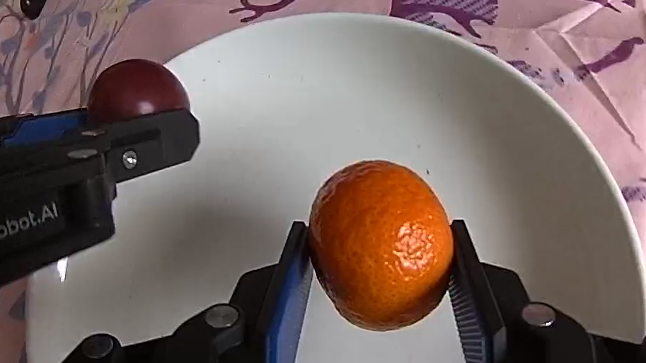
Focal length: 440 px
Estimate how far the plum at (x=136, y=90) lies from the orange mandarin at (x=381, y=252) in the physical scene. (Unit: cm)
9.8 cm

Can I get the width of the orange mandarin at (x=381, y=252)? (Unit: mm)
36 mm

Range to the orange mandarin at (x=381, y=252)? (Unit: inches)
3.8 in

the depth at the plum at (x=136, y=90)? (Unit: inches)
5.1 in

